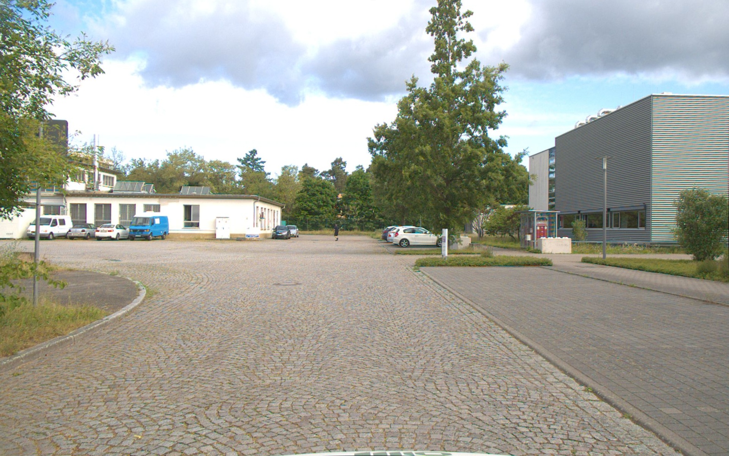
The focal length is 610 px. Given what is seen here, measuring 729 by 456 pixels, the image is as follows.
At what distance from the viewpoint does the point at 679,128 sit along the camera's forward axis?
1396 inches

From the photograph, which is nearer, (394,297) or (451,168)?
(394,297)

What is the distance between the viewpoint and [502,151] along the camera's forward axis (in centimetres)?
3518

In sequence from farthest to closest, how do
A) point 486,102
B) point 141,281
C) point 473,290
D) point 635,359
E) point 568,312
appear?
point 486,102 → point 141,281 → point 473,290 → point 568,312 → point 635,359

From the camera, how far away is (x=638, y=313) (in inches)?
413

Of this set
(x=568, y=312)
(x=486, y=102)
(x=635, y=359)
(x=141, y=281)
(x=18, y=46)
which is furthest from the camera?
(x=486, y=102)

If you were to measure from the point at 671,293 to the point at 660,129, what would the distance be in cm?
2517

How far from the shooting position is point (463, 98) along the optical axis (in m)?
32.9

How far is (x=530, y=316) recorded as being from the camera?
34.1 feet

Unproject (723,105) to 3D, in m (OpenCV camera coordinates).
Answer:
(20.43, -6.55, 35.47)

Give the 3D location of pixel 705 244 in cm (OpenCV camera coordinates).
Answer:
(1279, 72, 2341)

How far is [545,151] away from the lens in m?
55.1

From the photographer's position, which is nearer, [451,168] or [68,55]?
[68,55]

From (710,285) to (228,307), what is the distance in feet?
36.8

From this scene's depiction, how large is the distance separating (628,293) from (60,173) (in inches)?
449

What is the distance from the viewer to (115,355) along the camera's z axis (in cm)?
746

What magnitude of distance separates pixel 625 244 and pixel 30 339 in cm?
3291

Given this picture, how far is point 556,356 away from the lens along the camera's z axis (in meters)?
7.37

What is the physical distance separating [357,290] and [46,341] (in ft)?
25.9

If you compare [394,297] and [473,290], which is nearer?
[394,297]

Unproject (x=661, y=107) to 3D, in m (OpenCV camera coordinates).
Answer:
(16.80, -6.41, 35.38)

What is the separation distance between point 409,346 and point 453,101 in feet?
97.7

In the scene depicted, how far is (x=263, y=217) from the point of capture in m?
65.5
